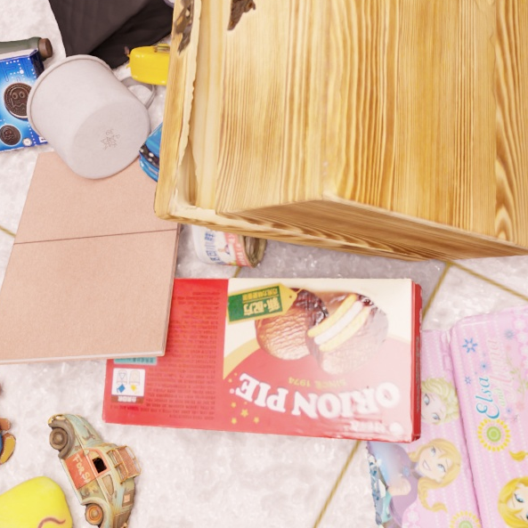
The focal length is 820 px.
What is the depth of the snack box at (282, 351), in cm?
61.7
